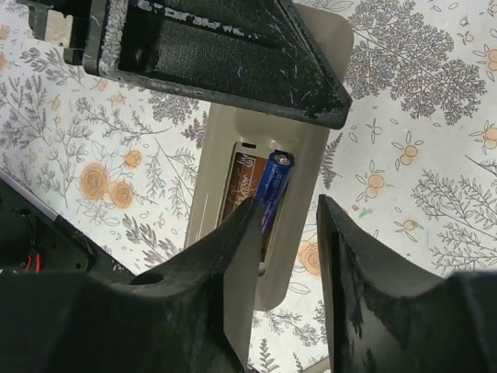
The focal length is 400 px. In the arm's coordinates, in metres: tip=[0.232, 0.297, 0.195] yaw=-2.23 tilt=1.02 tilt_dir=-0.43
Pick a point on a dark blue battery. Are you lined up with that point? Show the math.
Dark blue battery: at (274, 183)
Where the gripper would land if lowered straight down: (298, 205)
Offset right in the picture ≈ -0.008 m
Offset up in the picture ≈ 0.008 m
Picture right, in the arm's axes = (cos(yaw), sin(yaw)) = (cos(-2.23), sin(-2.23)) = (-0.612, -0.790)
Picture up, in the arm's axes = (-sin(yaw), cos(yaw)) = (0.790, -0.612)
Move = offset right · picture right + offset up · picture up = -0.008 · (-0.612, -0.790) + 0.008 · (0.790, -0.612) = (0.011, 0.001) m
Goal = tip + move = (0.232, 0.297) + (0.011, 0.001) = (0.243, 0.298) m
Distance to move = √(0.011² + 0.001²) = 0.011 m
Lined up (within 0.02 m)? 0.011 < 0.02, so yes
